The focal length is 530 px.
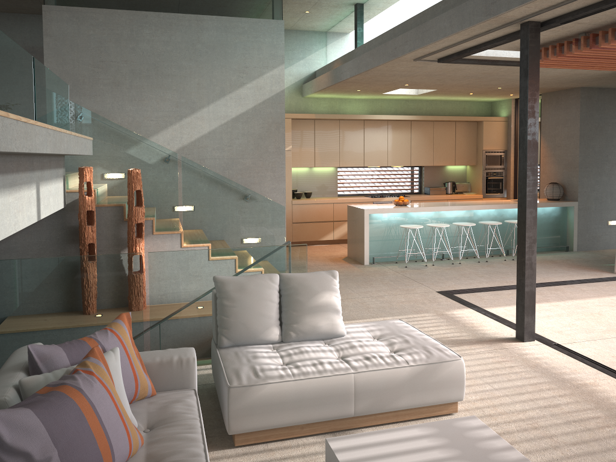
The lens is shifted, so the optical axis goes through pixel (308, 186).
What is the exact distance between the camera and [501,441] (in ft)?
9.09

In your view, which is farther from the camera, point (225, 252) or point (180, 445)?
point (225, 252)

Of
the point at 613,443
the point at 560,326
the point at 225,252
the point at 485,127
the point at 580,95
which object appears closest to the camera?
the point at 613,443

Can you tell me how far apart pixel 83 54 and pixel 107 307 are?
171 inches

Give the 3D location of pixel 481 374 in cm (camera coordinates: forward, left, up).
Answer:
(423, -138, -150)

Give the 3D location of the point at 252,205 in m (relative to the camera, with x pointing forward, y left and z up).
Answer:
(6.64, 0.69, -0.24)

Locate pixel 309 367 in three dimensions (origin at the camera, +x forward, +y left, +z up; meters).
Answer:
(3.37, -0.01, -1.15)

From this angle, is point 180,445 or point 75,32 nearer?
point 180,445

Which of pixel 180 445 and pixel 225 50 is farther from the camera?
pixel 225 50

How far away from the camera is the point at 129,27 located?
7.39m

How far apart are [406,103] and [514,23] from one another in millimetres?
6692

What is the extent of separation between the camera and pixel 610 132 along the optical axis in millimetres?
9696

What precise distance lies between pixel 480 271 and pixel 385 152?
3684 mm

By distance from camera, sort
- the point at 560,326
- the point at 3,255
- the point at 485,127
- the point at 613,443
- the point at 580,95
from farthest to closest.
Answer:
the point at 485,127 → the point at 580,95 → the point at 3,255 → the point at 560,326 → the point at 613,443

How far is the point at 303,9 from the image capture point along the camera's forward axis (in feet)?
30.3

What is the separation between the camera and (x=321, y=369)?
3333 mm

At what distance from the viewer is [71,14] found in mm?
7183

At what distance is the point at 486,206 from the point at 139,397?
7.39 meters

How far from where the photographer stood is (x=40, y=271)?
13.4 ft

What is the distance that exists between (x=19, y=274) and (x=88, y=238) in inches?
72.6

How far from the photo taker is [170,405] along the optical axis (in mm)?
2851

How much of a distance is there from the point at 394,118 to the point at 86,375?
9170 mm

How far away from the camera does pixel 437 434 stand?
285cm
